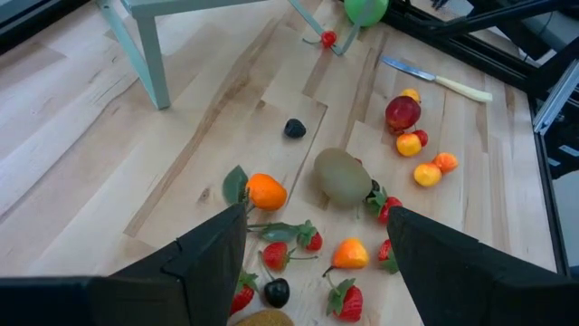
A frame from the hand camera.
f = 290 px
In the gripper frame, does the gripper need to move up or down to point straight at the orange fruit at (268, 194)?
Down

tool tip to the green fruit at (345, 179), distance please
8.4 inches

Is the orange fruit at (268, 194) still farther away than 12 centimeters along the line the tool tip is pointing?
Yes

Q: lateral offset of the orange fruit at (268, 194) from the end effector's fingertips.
1.3 inches to the left

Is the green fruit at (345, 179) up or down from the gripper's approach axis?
Down

